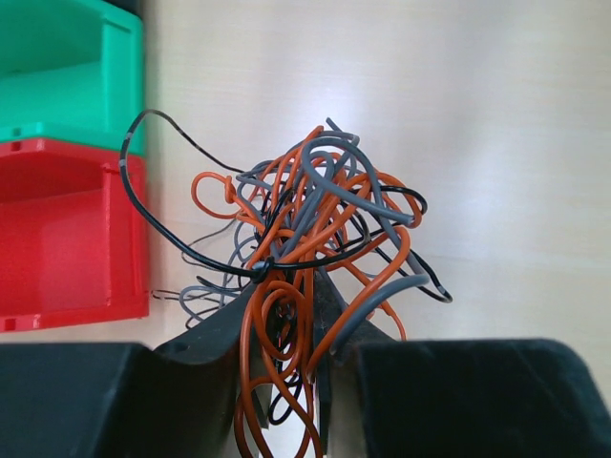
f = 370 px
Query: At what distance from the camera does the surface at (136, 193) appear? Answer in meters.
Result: about 0.274 m
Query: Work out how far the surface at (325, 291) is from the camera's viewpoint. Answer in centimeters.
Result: about 11.4 cm
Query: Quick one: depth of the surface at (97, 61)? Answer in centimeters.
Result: about 33.1 cm
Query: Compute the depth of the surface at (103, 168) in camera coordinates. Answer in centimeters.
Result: about 26.2 cm
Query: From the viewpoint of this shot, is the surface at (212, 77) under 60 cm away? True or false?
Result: true
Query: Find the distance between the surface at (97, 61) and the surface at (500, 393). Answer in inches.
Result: about 15.8 in
